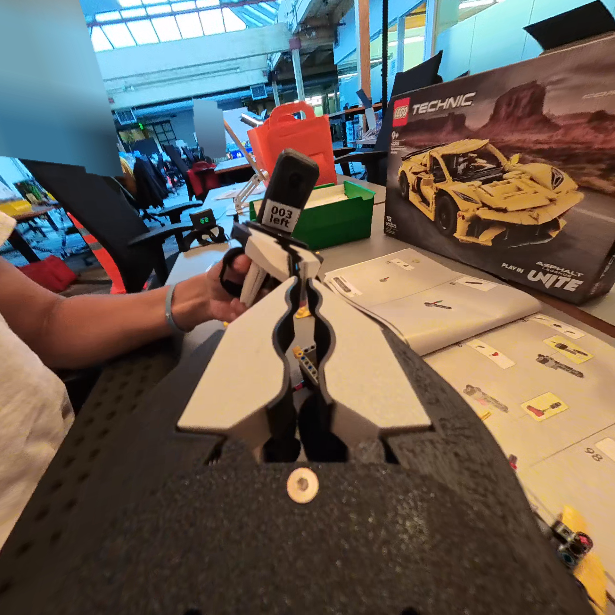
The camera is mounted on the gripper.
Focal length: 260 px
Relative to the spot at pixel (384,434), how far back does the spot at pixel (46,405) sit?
That's about 21.2 cm.
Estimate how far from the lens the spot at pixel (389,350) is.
Its depth is about 8.6 cm.
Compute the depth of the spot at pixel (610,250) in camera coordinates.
Somewhere near 28.6 cm.
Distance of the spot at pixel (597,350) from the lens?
About 26.6 cm.
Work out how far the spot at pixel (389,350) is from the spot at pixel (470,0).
Straight line: 648.3 cm.
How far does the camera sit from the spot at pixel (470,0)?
It's 389.3 cm away.
